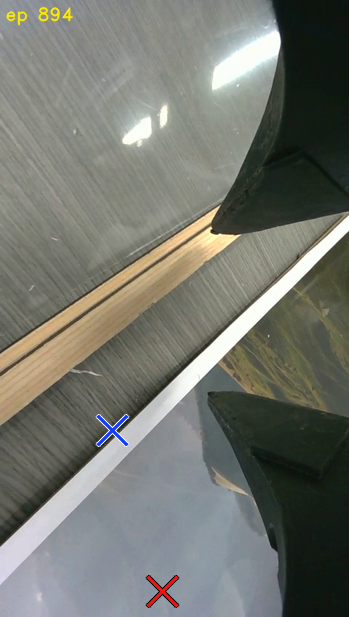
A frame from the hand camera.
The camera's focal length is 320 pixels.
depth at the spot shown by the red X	16.2 centimetres
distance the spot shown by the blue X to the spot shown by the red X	9.2 centimetres
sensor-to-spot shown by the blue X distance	15.3 centimetres
